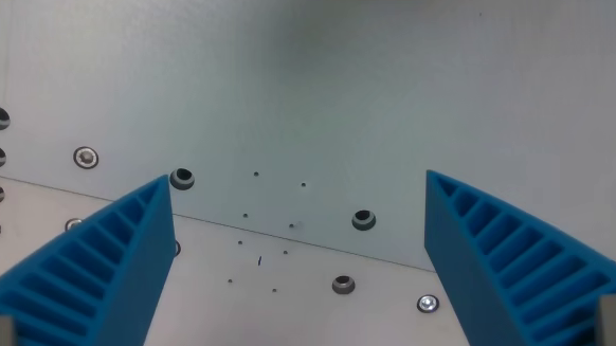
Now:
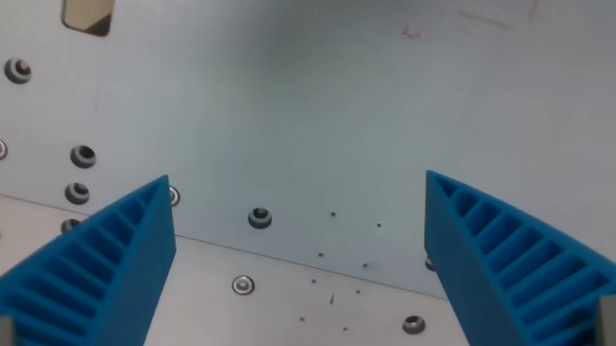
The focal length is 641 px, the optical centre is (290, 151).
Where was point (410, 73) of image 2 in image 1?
[326, 29]
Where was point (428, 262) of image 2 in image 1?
[356, 222]
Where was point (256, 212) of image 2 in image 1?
[180, 172]
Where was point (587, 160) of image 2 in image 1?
[508, 116]
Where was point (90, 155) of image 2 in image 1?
[5, 117]
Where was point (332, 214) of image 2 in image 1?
[256, 174]
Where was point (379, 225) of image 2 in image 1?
[303, 185]
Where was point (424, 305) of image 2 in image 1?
[354, 265]
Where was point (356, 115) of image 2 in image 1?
[274, 73]
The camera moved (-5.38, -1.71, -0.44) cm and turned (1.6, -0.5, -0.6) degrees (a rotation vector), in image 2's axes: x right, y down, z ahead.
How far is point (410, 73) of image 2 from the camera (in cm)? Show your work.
Same point in image 1: (326, 29)
Lens distortion: small
Corrected for the turn = (326, 29) rotated by (-1.6, 0.5, 0.6) degrees = (333, 48)
Shift in x = 333 - 410 = -77 px
Pixels from centre = 333 - 290 = 43 px
Depth = (focal length * move right - pixels from centre * move ahead) / shift = (641 * (-5.38) - 43 * (-0.44)) / (-77) = (-3448.58 - (-18.92)) / (-77) = -3429.66 / (-77) = 44.5 cm
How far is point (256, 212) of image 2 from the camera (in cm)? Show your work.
Same point in image 1: (180, 172)
Lens distortion: small
Corrected for the turn = (180, 172) rotated by (-1.6, 0.5, 0.6) degrees = (185, 189)
Shift in x = 185 - 256 = -71 px
Pixels from centre = 185 - 290 = -105 px
Depth = (focal length * move right - pixels from centre * move ahead) / shift = (641 * (-5.38) - (-105) * (-0.44)) / (-71) = (-3448.58 - 46.2) / (-71) = -3494.78 / (-71) = 49.2 cm
